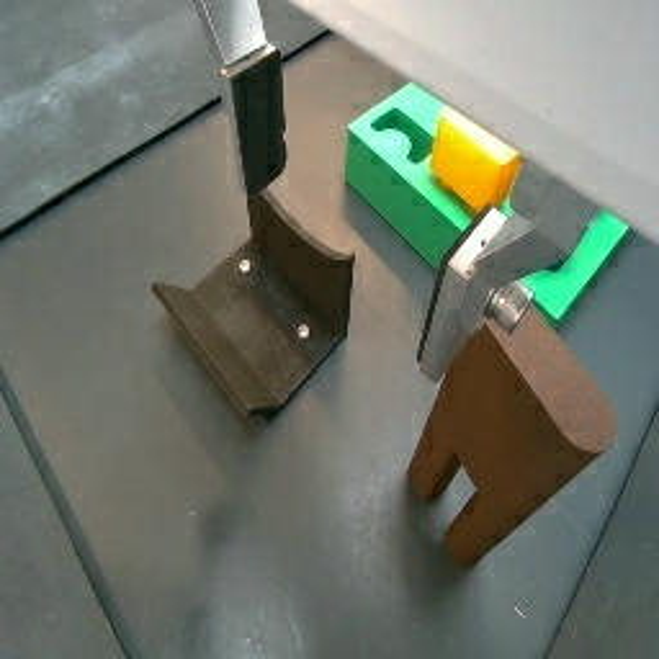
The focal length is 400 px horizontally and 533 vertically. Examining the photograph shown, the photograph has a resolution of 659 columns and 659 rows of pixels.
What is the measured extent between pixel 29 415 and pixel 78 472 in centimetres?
5.9

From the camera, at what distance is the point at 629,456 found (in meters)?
0.301

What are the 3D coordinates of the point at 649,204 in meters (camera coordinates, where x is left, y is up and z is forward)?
(-0.050, 0.014, 0.061)

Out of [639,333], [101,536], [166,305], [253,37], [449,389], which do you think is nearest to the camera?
[253,37]

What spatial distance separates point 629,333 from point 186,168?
1.470 feet

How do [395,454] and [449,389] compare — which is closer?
[449,389]

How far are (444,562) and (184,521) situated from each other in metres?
0.178

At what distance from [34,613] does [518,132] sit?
28.5 cm

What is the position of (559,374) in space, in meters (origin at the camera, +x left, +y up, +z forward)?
(-0.093, -0.013, 0.155)

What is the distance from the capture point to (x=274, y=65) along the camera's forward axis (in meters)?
0.140

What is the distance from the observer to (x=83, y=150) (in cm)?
41.8

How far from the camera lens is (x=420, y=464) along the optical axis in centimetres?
26.8

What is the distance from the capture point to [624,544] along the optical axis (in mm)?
255

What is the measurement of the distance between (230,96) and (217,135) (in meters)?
0.356

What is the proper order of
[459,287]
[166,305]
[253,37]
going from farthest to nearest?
1. [166,305]
2. [253,37]
3. [459,287]

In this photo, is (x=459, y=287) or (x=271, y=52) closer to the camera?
(x=459, y=287)

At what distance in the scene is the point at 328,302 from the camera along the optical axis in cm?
33.0

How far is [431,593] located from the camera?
259 mm

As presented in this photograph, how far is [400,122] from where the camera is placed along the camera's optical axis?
411 mm

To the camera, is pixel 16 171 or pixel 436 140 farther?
pixel 16 171

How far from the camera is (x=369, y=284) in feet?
1.212

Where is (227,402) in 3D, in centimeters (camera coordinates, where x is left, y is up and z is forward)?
(7.4, -4.3, 31.6)

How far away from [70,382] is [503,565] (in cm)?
33.9
